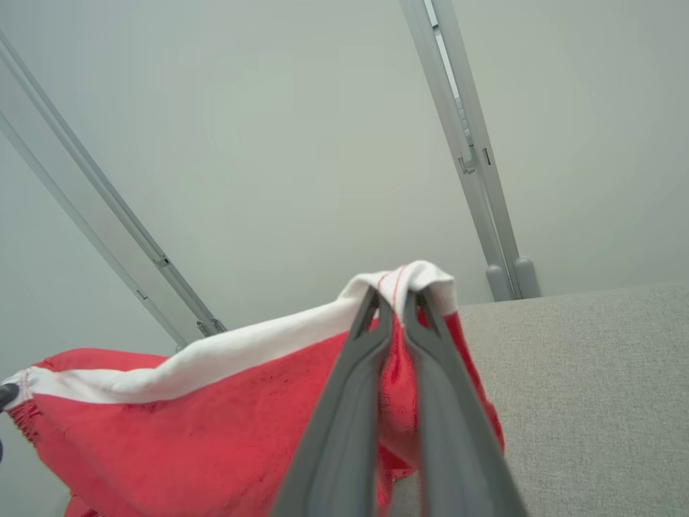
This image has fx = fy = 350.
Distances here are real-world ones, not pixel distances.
* **Distance (pixel (186, 174), pixel (153, 158)):** 3.7 in
* **pixel (250, 285) distance from viewpoint:** 40.7 in
* **depth reading for pixel (186, 174):** 35.6 in
* **3D distance between pixel (546, 48) and pixel (250, 285):** 34.5 in
* **pixel (546, 48) depth from viewpoint:** 19.6 in
* **pixel (629, 390) distance from lens:** 11.0 in
